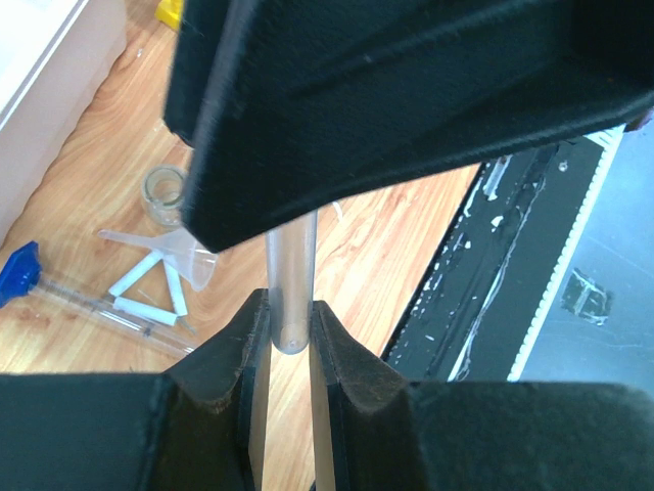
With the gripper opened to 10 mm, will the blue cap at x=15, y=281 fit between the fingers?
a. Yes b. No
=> b
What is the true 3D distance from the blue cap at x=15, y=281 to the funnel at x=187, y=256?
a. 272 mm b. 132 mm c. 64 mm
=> b
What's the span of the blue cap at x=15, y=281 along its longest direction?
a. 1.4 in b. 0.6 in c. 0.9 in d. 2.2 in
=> d
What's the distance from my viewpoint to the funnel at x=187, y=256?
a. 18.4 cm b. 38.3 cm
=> b
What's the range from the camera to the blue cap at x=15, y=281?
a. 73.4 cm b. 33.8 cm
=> b
